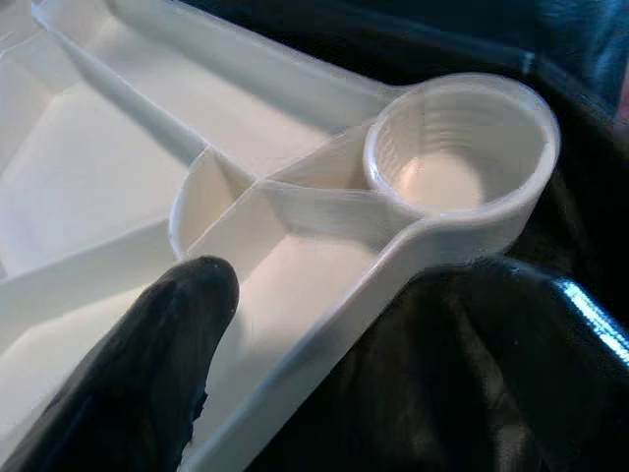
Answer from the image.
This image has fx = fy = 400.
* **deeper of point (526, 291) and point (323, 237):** Point (323, 237)
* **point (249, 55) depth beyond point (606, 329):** 11.6 centimetres
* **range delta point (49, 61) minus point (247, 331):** 11.7 centimetres
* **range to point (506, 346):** 8.0 centimetres
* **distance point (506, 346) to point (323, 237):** 6.9 centimetres
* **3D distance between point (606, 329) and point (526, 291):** 1.5 centimetres
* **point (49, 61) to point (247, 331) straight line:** 23.2 centimetres
